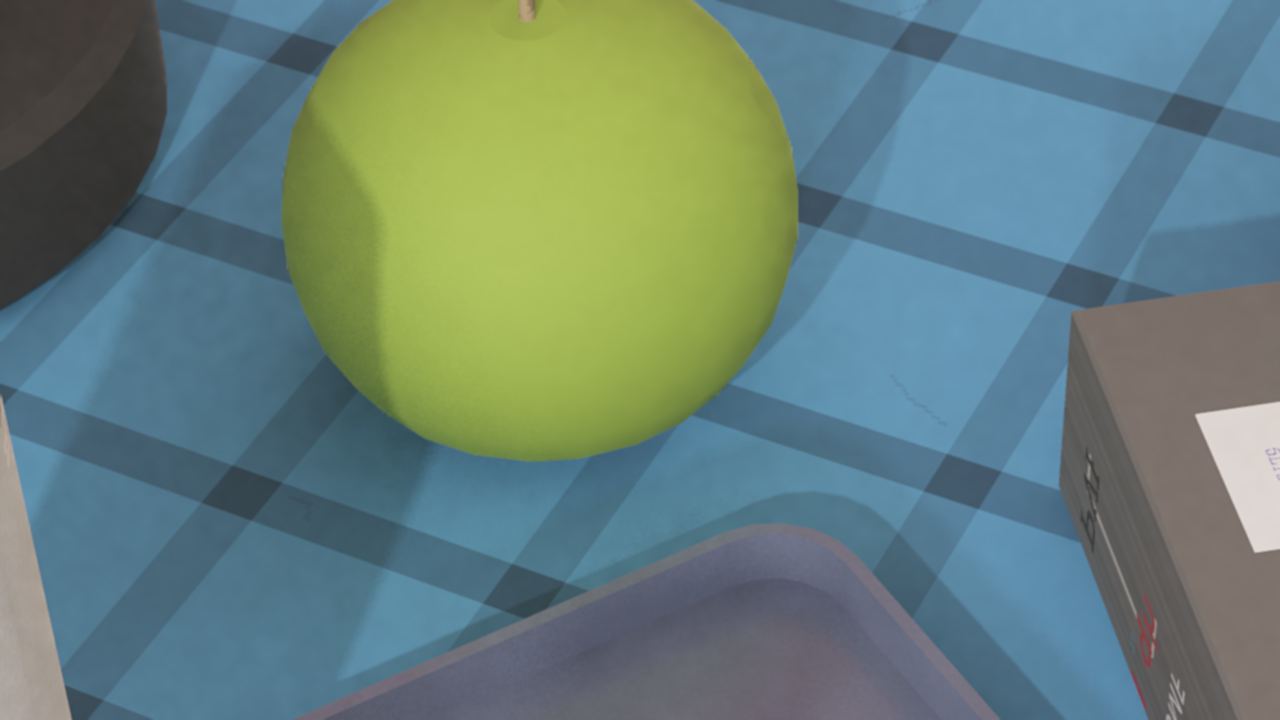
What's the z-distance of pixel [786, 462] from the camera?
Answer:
around 54.9 cm
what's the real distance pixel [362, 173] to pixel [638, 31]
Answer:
around 4.7 cm
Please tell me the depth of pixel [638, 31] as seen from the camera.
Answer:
around 51.4 cm
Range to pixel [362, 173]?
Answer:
around 50.8 cm
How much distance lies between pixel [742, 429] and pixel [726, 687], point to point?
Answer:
around 5.9 cm
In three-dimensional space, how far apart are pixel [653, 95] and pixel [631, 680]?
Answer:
around 8.8 cm
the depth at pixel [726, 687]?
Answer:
around 50.9 cm
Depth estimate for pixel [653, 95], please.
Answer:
around 50.7 cm
